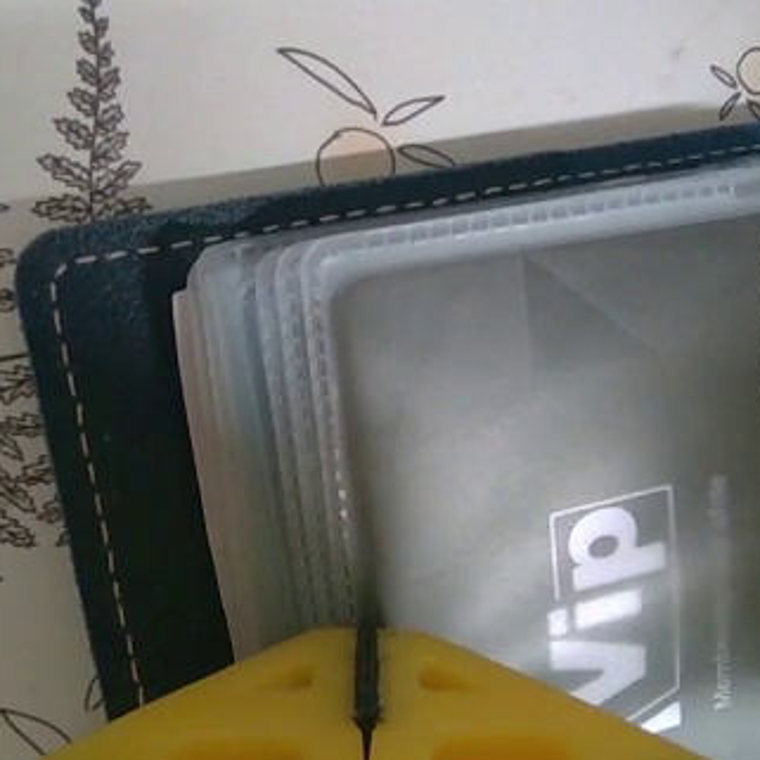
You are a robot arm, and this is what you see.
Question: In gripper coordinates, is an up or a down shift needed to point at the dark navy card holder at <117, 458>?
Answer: Up.

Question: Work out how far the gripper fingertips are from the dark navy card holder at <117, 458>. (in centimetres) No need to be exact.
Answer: 3 centimetres.

